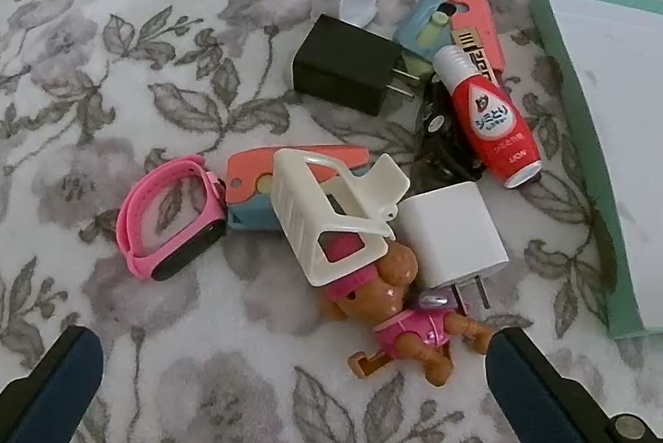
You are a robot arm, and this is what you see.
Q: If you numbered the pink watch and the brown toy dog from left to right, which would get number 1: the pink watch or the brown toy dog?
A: The pink watch.
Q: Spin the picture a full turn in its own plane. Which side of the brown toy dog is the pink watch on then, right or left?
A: Left.
